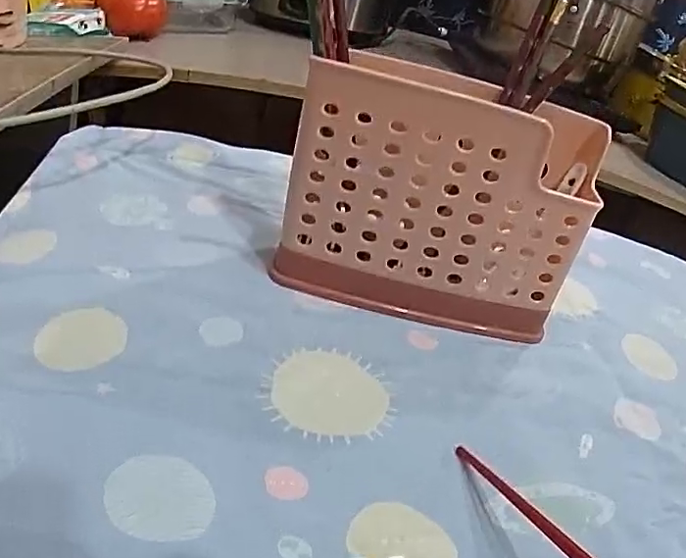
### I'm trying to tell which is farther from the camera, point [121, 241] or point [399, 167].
Point [121, 241].

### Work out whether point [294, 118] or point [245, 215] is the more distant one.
Point [294, 118].

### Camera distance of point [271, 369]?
0.32 meters.

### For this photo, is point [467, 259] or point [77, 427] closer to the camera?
Point [77, 427].

